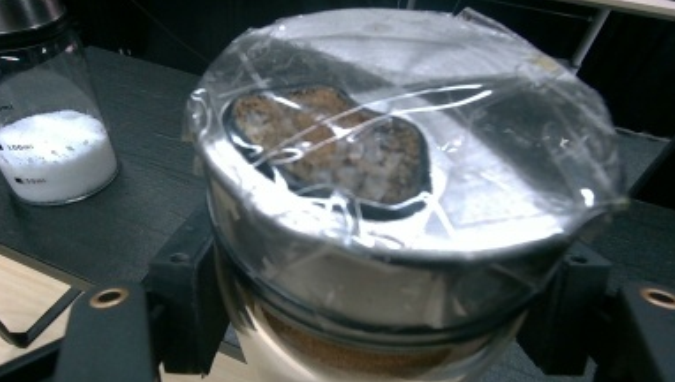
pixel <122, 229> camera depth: 20.3 centimeters
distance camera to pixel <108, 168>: 22.6 centimeters
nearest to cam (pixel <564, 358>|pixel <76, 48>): pixel <564, 358>
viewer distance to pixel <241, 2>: 149.8 centimeters
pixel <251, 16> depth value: 155.7 centimeters
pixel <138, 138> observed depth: 26.6 centimeters
